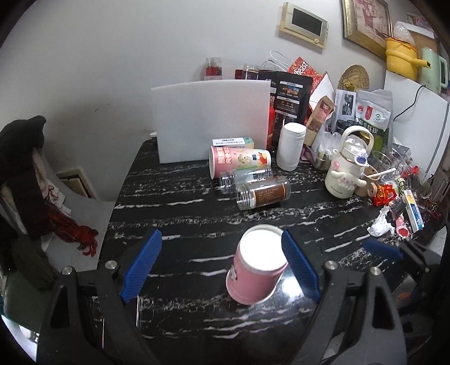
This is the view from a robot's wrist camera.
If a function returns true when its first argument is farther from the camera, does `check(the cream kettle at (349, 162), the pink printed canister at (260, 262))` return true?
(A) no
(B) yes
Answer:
(B) yes
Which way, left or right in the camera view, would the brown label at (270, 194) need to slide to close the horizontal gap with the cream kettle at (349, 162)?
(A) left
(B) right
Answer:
(B) right
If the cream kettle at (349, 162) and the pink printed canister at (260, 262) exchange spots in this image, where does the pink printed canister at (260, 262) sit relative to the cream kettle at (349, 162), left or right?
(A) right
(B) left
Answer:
(A) right
